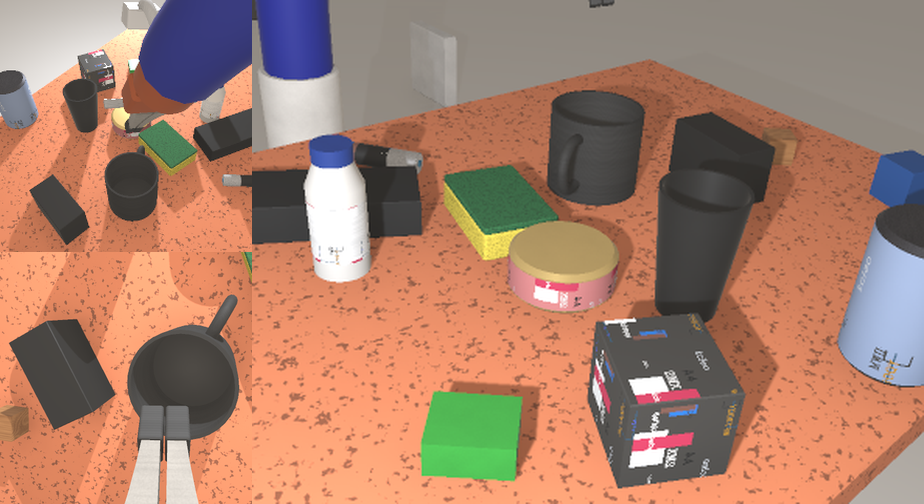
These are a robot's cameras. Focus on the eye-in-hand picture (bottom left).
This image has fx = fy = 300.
(1) L/R offset to the cube @ (8, 423) from the tips, in cm?
Solution: Left: 17.5 cm.
(2) Going 7.1 cm along the direction the fingers point: short of the mug @ (189, 373) still?
Solution: Yep.
(3) Compute the distance from the fingertips to the box @ (62, 370). (in cm)
Solution: 16.8 cm.
(4) Identify whether the mug @ (189, 373) is left or right of the gripper in the image.
Solution: Right.
(5) Could you estimate how far the cube @ (8, 423) is from the camera, in cm?
Solution: 32.6 cm.
